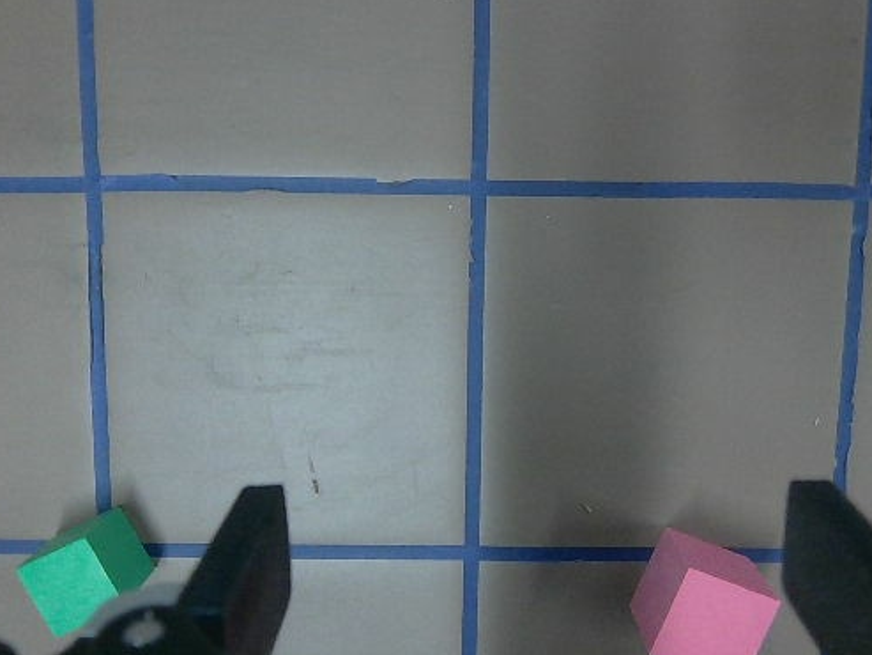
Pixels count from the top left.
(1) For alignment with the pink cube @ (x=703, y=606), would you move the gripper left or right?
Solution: right
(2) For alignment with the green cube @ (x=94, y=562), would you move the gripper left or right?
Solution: left
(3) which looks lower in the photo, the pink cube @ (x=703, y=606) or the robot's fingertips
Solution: the pink cube @ (x=703, y=606)
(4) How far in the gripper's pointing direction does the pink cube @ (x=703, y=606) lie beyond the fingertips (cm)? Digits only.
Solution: 28.7
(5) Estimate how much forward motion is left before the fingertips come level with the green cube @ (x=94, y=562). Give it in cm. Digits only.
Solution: 28.7
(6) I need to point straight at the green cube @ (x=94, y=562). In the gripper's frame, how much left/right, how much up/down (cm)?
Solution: 24.1 to the left and 17.9 down
